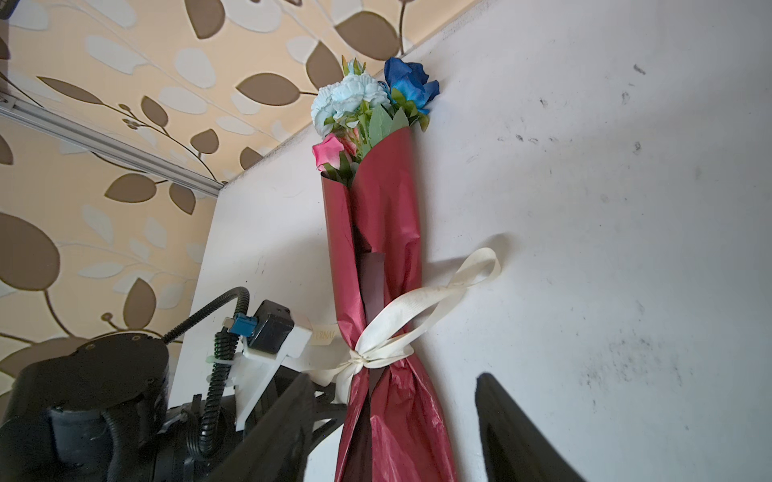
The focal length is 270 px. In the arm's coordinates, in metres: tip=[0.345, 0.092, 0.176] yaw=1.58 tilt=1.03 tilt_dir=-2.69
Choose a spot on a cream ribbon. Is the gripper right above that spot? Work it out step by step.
Cream ribbon: pixel (379, 350)
Going straight down, the gripper lands at: (510, 373)
Offset right in the image: about -0.103 m
Offset up in the image: about 0.017 m
Image right, in the arm's axes = (cos(yaw), sin(yaw)) = (cos(1.58), sin(1.58)) = (-0.009, 1.000)
Image up, in the arm's axes = (-sin(yaw), cos(yaw)) = (-1.000, -0.009)
Move = offset right * image right + offset up * image up = -0.103 * (-0.009, 1.000) + 0.017 * (-1.000, -0.009) = (-0.016, -0.103) m
Goal = tip + move = (0.345, 0.092) + (-0.016, -0.103) = (0.329, -0.011) m
Distance to move = sqrt((-0.016)^2 + (-0.103)^2) = 0.104 m
Lined up (within 0.02 m)? 0.104 >= 0.02, so no
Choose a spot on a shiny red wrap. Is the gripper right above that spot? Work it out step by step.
Shiny red wrap: pixel (395, 442)
Going straight down, the gripper lands at: (510, 373)
Offset right in the image: about -0.095 m
Offset up in the image: about -0.051 m
Image right, in the arm's axes = (cos(yaw), sin(yaw)) = (cos(1.58), sin(1.58)) = (-0.009, 1.000)
Image up, in the arm's axes = (-sin(yaw), cos(yaw)) = (-1.000, -0.009)
Move = offset right * image right + offset up * image up = -0.095 * (-0.009, 1.000) + (-0.051) * (-1.000, -0.009) = (0.052, -0.095) m
Goal = tip + move = (0.345, 0.092) + (0.052, -0.095) = (0.397, -0.003) m
Distance to move = sqrt(0.052^2 + (-0.095)^2) = 0.108 m
Lined up (within 0.02 m)? 0.108 >= 0.02, so no
